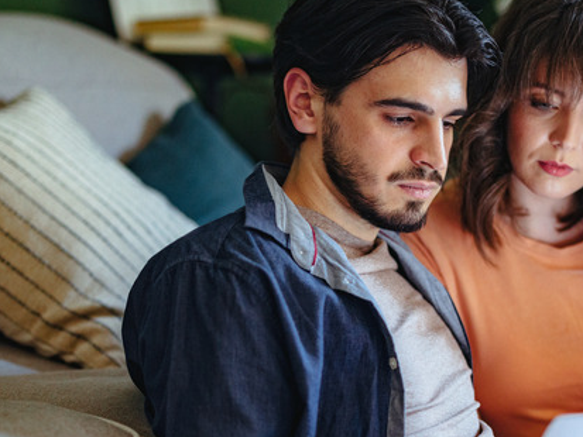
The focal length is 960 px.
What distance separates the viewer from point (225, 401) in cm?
80

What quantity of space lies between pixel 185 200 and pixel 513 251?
66 centimetres

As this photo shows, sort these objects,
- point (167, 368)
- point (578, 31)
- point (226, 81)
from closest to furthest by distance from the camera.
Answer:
point (167, 368)
point (578, 31)
point (226, 81)

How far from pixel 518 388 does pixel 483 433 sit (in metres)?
0.20

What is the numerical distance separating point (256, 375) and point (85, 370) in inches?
16.6

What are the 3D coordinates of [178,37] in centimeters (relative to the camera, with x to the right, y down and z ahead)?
(-27, -44, 235)

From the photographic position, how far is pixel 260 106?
306cm

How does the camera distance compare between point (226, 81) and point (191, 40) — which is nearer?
point (191, 40)

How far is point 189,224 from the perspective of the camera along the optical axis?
1.58 meters

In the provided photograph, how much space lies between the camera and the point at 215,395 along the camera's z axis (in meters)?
0.80

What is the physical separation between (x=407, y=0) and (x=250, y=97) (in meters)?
2.11

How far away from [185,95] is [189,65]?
17.9 inches

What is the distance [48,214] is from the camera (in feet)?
4.27

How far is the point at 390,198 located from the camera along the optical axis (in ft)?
3.21

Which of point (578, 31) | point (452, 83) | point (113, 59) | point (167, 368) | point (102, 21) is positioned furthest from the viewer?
point (102, 21)

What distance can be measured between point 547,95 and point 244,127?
194 cm

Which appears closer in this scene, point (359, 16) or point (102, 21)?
point (359, 16)

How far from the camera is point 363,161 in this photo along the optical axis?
969mm

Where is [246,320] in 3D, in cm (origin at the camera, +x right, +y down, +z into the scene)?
(-4, 9, 83)

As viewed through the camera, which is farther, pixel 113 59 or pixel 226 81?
pixel 226 81

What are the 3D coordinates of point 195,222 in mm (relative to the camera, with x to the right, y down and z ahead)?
(-168, 6, 1685)

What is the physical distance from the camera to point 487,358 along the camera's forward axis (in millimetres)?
1230

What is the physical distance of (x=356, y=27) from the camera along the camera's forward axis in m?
0.95
